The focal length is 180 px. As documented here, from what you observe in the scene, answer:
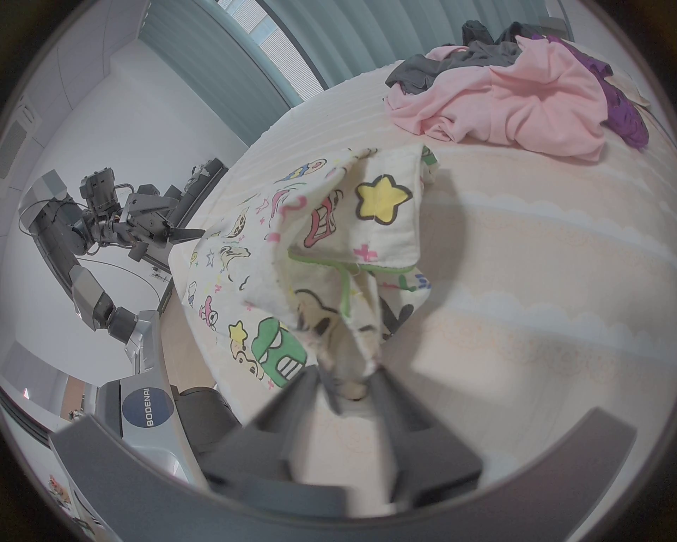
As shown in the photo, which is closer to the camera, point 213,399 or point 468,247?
point 468,247

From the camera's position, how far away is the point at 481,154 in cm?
12.3

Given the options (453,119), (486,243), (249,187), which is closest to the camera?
(486,243)

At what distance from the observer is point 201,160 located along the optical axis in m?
1.950

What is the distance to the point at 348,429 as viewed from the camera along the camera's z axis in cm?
8.6

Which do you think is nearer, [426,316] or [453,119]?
[426,316]

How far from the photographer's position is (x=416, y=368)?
8.6 cm

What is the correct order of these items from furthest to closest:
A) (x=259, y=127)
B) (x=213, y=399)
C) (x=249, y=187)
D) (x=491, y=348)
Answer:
(x=259, y=127)
(x=249, y=187)
(x=213, y=399)
(x=491, y=348)

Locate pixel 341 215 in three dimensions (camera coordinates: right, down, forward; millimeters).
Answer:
(2, -30, 94)

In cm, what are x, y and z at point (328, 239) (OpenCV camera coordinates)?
(-0.5, -1.6, 9.2)

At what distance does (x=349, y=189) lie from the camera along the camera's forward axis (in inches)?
3.78

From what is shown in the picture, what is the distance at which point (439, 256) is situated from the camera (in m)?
0.107

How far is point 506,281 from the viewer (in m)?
0.080

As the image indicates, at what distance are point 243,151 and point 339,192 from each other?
2.940 meters

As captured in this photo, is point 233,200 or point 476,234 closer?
point 476,234

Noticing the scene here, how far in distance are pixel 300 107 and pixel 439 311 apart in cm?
140.2

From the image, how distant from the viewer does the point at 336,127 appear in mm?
322

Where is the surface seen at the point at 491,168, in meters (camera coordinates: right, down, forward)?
(0.130, -0.087, 0.112)

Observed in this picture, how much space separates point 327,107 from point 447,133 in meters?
0.581

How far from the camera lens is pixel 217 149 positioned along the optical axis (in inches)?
73.50

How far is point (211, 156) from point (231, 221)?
276.7cm

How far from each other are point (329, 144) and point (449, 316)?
0.324 m

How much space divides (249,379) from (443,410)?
0.149m
